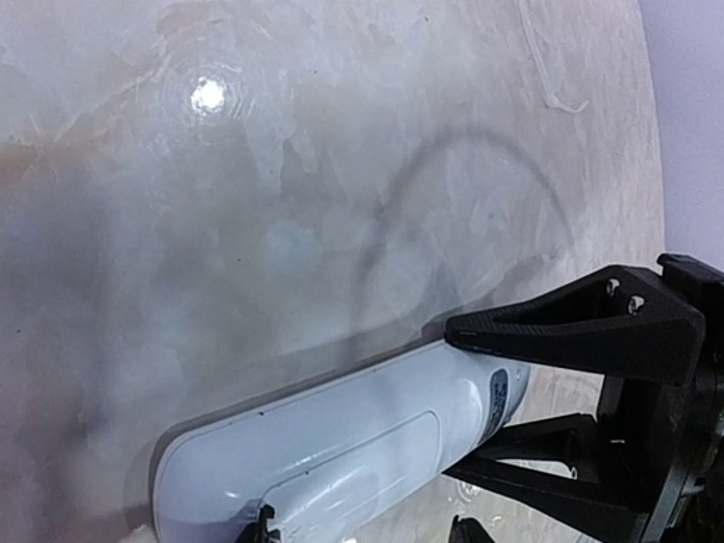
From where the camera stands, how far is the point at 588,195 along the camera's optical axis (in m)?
0.290

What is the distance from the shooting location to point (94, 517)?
86 millimetres

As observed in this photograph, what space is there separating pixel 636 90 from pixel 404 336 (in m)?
0.403

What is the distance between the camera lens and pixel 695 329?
0.119 meters

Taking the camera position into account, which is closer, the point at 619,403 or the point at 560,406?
the point at 619,403

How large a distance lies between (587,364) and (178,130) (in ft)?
0.410

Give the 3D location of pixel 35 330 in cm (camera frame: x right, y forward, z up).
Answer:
(-6.1, 7.8, -1.0)

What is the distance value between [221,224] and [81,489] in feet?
0.216

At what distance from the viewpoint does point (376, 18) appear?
0.458ft

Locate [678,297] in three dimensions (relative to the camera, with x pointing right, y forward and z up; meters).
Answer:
(0.105, 0.141, -0.007)

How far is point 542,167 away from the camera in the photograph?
23.3 cm

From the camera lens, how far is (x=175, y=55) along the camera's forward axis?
0.313ft

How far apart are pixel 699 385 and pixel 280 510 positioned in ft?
0.404

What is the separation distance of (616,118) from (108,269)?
1.246 ft

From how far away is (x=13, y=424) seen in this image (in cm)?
7.4

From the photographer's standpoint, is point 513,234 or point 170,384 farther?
point 513,234

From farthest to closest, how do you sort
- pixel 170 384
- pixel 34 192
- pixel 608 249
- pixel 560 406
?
pixel 608 249, pixel 560 406, pixel 170 384, pixel 34 192

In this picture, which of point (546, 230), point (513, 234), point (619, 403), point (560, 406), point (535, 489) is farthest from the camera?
point (560, 406)

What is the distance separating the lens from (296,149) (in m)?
0.122

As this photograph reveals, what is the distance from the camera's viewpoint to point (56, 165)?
0.080 m

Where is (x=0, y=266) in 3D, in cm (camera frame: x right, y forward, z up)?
(-6.5, 7.3, 0.2)

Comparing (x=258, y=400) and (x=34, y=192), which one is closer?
(x=34, y=192)

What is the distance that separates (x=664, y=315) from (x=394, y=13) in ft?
0.409
